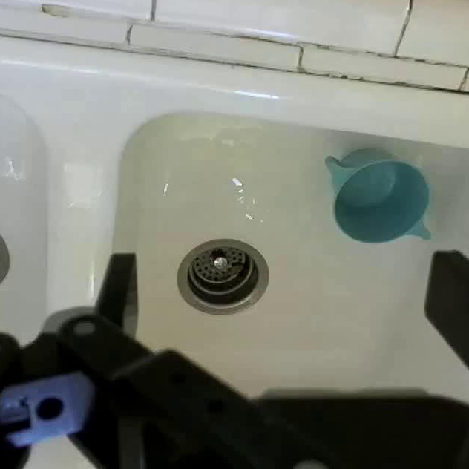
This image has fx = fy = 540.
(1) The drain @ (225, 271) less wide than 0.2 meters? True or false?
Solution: True
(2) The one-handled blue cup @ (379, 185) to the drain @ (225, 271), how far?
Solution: 0.21 meters
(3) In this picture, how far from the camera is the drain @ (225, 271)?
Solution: 0.67 meters
